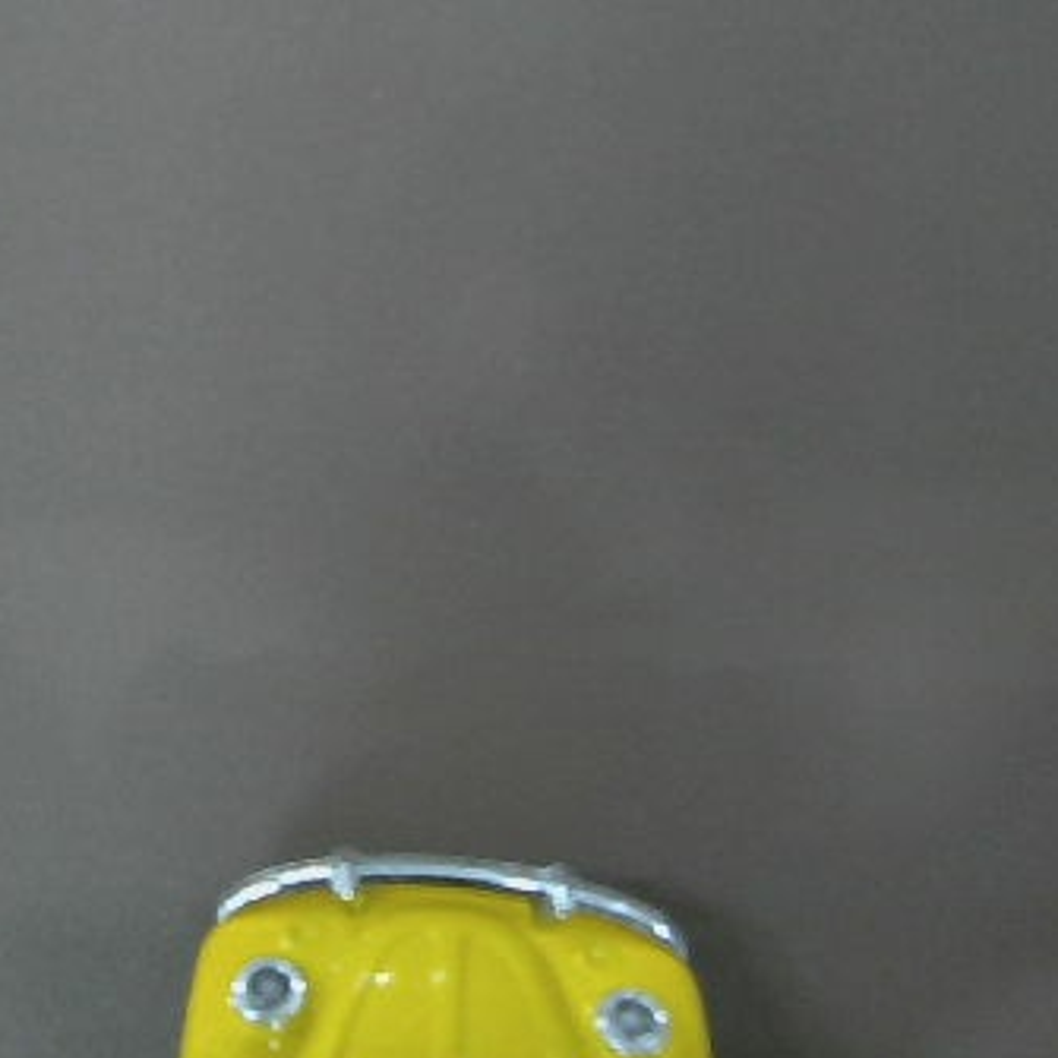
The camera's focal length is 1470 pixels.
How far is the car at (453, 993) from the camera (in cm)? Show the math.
Physical size ≈ 4.5 cm
Edge pixels: (191, 993), (699, 993)
Apparent size = 699 − 191 = 508 px
Depth = focal length × physical size ÷ apparent size = 1470 × 4.5 ÷ 508 = 13.0 cm
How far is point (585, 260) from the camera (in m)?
0.145
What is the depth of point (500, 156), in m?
0.145
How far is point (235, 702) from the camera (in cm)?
15.4
